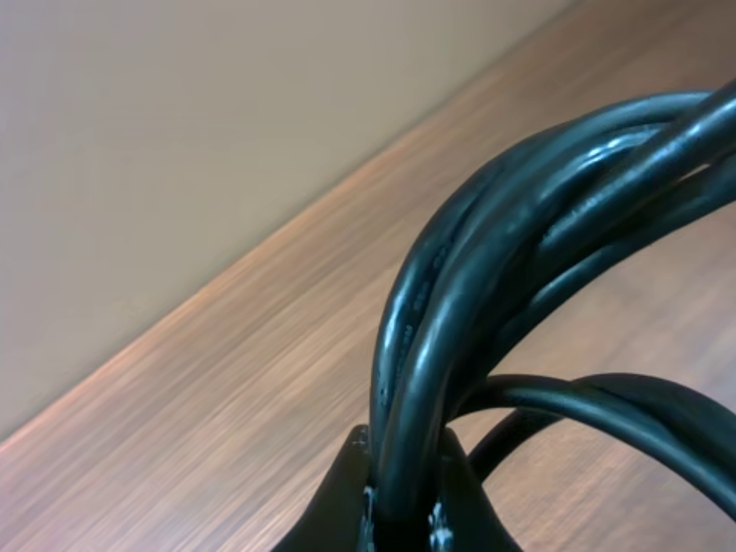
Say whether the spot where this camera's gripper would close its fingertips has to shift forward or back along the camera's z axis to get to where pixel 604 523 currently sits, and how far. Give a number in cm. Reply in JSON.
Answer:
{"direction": "forward", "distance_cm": 18.9}

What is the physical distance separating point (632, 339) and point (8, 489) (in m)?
0.527

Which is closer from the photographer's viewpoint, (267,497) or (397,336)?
(397,336)

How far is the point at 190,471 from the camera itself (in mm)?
398

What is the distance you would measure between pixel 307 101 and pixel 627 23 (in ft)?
1.272

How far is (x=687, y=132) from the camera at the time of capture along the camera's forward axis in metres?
0.060

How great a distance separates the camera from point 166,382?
0.460 m

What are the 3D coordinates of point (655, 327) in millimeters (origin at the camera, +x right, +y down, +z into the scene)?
(206, 37, 341)

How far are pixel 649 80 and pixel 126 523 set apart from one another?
0.620 metres

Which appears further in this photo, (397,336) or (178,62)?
(178,62)

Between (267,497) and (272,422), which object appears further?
(272,422)

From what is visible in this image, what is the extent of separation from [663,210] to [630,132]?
0.013 m

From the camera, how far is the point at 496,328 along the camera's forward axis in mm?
83

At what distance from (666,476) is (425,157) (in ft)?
1.197

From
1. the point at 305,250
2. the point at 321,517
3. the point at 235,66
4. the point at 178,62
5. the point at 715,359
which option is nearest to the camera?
the point at 321,517

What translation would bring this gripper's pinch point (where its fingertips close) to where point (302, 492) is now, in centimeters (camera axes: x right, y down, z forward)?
(-5.3, 12.1, 26.4)

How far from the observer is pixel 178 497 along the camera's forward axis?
0.389m

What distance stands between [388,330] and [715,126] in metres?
0.055

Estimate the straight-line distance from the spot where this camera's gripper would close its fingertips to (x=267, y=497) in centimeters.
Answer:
30.9

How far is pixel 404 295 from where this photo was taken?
0.275 feet

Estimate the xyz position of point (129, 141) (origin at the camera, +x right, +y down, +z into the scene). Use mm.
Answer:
(-189, -107, 410)

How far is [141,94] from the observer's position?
39.6cm

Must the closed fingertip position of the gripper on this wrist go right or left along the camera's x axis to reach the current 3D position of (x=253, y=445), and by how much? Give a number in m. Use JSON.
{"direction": "left", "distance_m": 0.095}

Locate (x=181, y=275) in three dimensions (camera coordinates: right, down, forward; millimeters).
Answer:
(-182, -1, 501)

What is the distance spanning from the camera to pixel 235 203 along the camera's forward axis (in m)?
0.494

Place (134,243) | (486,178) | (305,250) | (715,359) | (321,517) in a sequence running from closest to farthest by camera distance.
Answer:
1. (321,517)
2. (486,178)
3. (715,359)
4. (134,243)
5. (305,250)

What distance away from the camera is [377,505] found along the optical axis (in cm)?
7.5
